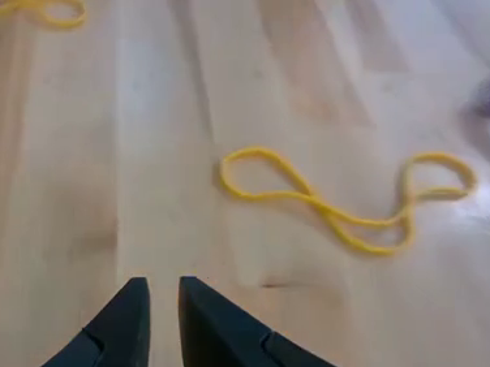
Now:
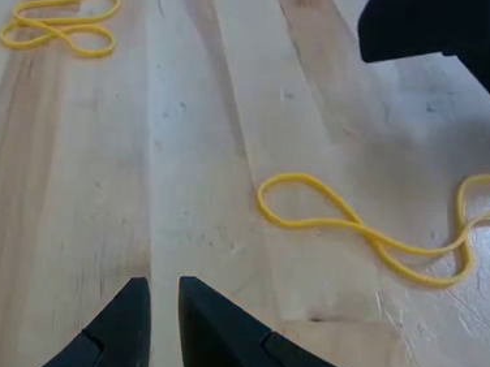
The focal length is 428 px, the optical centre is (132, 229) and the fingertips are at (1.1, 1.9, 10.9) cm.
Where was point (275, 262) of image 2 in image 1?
[235, 232]
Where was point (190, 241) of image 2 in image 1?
[157, 211]
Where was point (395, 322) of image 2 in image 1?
[344, 287]
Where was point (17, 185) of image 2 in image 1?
out of view
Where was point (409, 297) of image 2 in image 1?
[356, 264]
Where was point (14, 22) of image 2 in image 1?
out of view
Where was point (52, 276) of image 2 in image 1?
[23, 247]
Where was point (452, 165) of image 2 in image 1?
[402, 143]
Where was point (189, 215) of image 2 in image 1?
[155, 185]
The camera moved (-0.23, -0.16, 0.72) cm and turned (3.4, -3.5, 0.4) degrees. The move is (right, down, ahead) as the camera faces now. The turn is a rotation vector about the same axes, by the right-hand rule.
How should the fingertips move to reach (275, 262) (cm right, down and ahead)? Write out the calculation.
Match in image 1: (235, 232)
Lens distortion: small
Without the rotation = (235, 232) rotated by (-3.4, 3.5, -0.4) degrees = (263, 257)
Shift in x = 263 - 275 = -12 px
Pixels from centre = 263 - 132 = 131 px
Depth = (focal length · move right - pixels from centre · move ahead) / shift = (428 · (-0.23) - 131 · 0.72) / (-12) = (-98.44 - 94.32) / (-12) = -192.76 / (-12) = 16.1 cm
Right of the camera = (x - centre x) · depth / focal length = (275 - 132) · 16.1 / 428 = 5.4 cm
Down from the camera = (y - centre y) · depth / focal length = (262 - 229) · 16.1 / 428 = 1.2 cm
From the fingertips = (right, down, depth) - fingertips = (5.4, 1.2, 16.1) - (1.1, 1.9, 10.9) = (4.3, -0.7, 5.2) cm
If I closed now, would that point be between the fingertips? no
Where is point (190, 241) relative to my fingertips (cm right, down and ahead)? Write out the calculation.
Match in image 1: (157, 211)
Lens distortion: small
Without the rotation = (157, 211) rotated by (-3.4, 3.5, -0.4) degrees = (183, 236)
Shift in x = 183 - 190 = -7 px, too small to triangulate
Depth ≈ 16.8 cm
Right of the camera = (x - centre x) · depth / focal length = (190 - 132) · 16.8 / 428 = 2.3 cm
Down from the camera = (y - centre y) · depth / focal length = (241 - 229) · 16.8 / 428 = 0.5 cm
From the fingertips = (right, down, depth) - fingertips = (2.3, 0.5, 16.8) - (1.1, 1.9, 10.9) = (1.2, -1.4, 5.9) cm
If I closed now, would that point be between the fingertips? no
